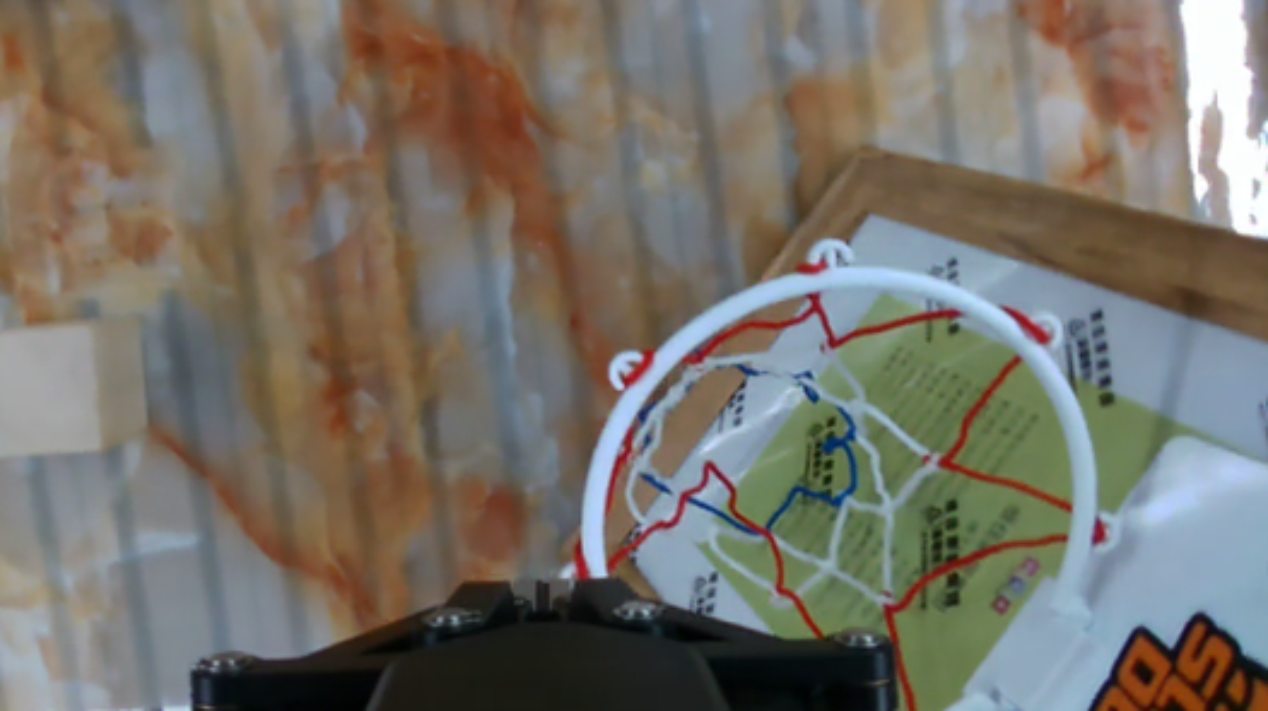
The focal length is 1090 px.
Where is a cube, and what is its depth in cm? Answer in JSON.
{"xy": [51, 374], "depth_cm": 49.5}
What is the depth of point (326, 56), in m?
0.55
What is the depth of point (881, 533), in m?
0.41
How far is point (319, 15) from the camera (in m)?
0.55
